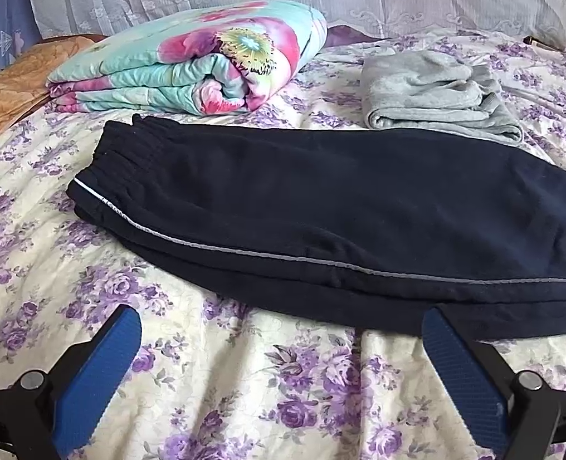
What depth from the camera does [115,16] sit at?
738 millimetres

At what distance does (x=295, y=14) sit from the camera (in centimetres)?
57.0

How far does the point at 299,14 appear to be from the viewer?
576 millimetres

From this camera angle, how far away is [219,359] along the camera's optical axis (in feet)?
0.626

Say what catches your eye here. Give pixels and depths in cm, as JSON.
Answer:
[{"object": "floral bedsheet", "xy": [261, 438], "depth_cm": 15.0}, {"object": "folded grey garment", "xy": [437, 98], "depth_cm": 38.7}, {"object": "navy pants", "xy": [372, 226], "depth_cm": 25.4}, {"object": "rolled floral quilt", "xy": [194, 65], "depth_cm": 41.3}]

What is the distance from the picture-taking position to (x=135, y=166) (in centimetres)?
26.7

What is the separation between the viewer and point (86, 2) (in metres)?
0.696

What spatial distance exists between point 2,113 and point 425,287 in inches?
27.57

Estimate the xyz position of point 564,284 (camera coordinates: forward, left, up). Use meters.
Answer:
(0.189, -0.209, -0.044)

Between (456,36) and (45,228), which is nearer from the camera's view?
(45,228)

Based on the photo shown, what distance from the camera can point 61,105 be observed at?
506mm

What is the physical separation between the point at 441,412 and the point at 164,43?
0.514 metres

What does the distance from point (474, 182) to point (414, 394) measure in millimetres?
207

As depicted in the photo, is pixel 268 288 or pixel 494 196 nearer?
pixel 268 288

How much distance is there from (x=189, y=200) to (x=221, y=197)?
0.025m

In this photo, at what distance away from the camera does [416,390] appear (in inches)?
6.41

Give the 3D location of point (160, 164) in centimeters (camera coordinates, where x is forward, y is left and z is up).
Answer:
(27.7, 10.5, 5.5)

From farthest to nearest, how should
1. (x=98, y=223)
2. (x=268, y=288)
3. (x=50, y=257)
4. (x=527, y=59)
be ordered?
(x=527, y=59) → (x=98, y=223) → (x=50, y=257) → (x=268, y=288)
